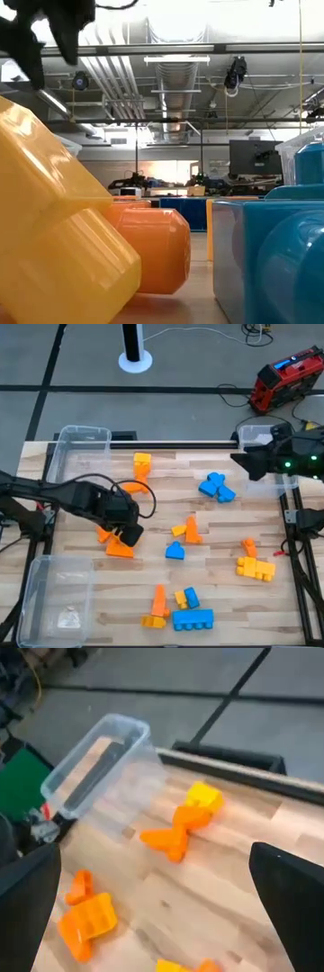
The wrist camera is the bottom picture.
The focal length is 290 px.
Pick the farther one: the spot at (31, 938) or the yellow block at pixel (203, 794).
the yellow block at pixel (203, 794)

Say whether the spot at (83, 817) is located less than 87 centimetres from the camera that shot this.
yes

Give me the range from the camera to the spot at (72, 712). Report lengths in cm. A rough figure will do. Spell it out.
three hundred twenty-nine centimetres

